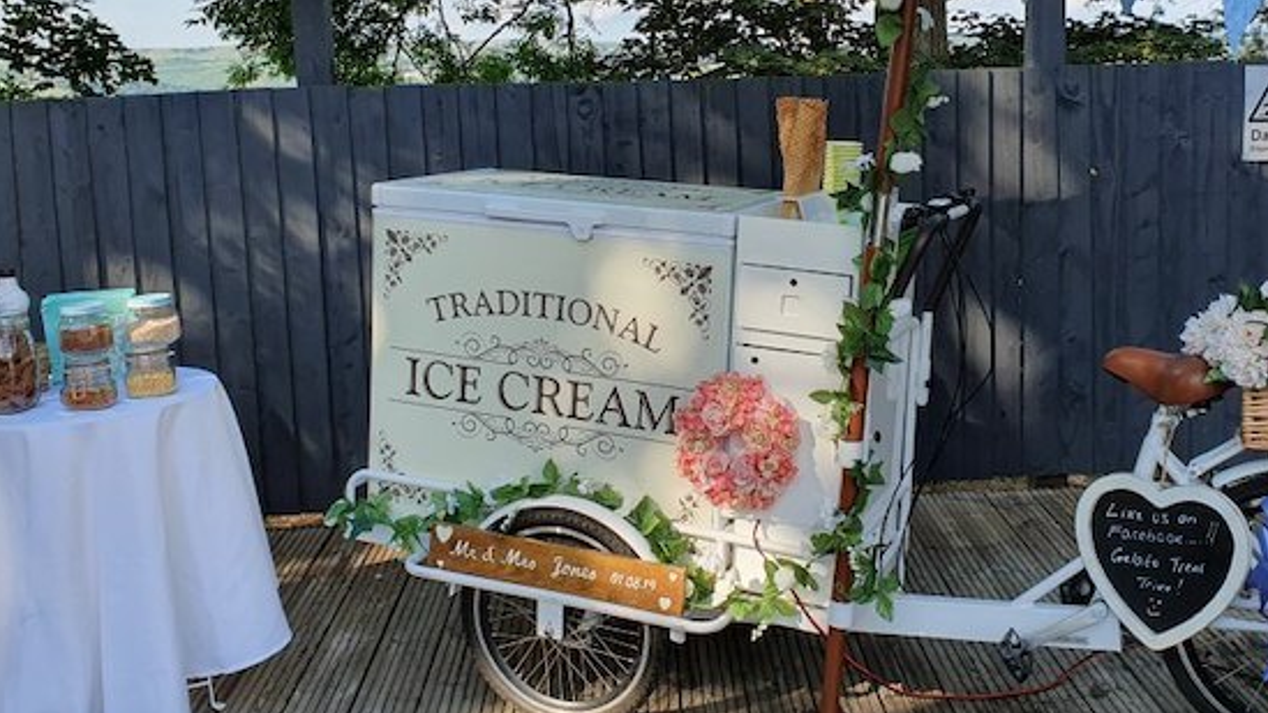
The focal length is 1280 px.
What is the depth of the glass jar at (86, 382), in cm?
286.1
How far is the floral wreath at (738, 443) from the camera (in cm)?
262.5
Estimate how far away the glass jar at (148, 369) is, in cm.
295.1
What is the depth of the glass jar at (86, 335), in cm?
285.4
